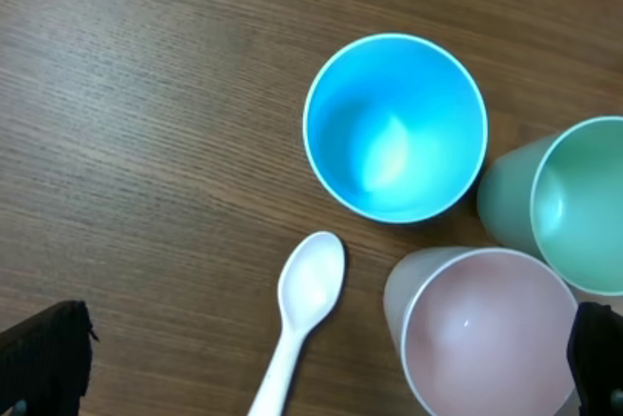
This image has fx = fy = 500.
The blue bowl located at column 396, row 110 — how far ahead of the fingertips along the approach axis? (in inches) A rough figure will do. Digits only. 7
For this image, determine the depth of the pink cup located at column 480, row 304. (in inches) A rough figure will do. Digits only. 10
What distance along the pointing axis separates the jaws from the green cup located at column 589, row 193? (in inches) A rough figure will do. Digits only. 6
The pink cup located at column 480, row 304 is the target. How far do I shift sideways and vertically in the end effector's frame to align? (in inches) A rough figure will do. 3 to the right and 4 down
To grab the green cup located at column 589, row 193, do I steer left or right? right
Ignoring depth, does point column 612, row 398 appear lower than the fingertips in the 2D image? Yes
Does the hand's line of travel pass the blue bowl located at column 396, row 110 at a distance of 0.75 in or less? No
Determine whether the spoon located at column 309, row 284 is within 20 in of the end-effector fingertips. Yes
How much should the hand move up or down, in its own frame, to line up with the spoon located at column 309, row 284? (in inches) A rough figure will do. 4 down
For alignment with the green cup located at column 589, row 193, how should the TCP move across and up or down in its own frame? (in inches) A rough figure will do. 6 to the right and 3 down
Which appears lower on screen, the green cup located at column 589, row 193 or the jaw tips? The jaw tips
